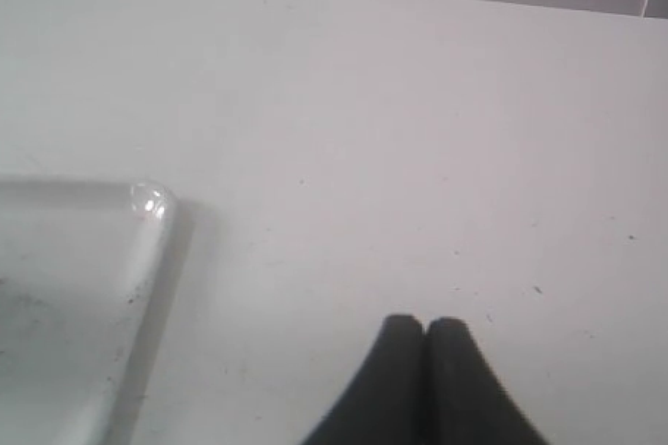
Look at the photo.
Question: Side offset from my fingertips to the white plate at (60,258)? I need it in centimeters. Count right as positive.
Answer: -17.9

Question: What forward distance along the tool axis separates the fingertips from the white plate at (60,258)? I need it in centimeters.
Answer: 22.9

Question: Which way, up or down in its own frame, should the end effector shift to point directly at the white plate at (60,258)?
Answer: down

